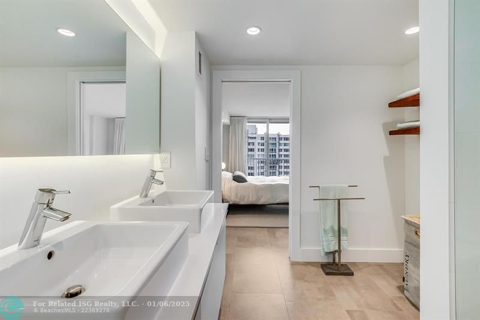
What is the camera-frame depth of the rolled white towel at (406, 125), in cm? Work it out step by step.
Opposite edges: (396, 126), (420, 123)
Real size parallel to the image plane ≈ 22.6 cm
Size in pixels = √((420 − 396)² + (126 − 123)²) = 24 px
Focal length ≈ 230 px
Distance from the camera = focal length × real size ÷ size in pixels = 230 × 22.6 ÷ 24 = 216.6 cm
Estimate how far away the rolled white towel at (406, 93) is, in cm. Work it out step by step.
Opposite edges: (396, 97), (419, 90)
Real size parallel to the image plane ≈ 22.7 cm
Size in pixels = √((419 − 396)² + (97 − 90)²) = 24 px
Distance from the camera = focal length × real size ÷ size in pixels = 230 × 22.7 ÷ 24 = 217.5 cm
